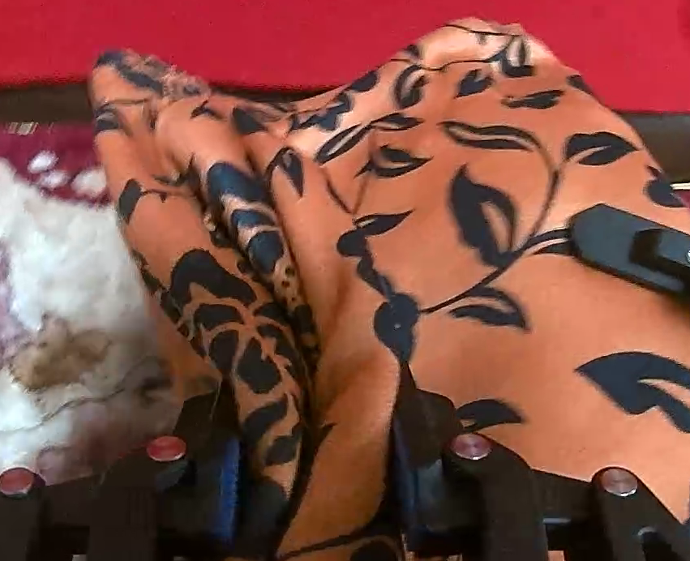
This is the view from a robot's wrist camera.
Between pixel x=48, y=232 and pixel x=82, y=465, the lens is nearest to pixel x=82, y=465.
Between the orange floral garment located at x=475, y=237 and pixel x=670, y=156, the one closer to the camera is the orange floral garment located at x=475, y=237.
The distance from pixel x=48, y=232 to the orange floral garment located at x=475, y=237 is 23.7 cm.
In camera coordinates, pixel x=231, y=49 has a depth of 33.9 cm.
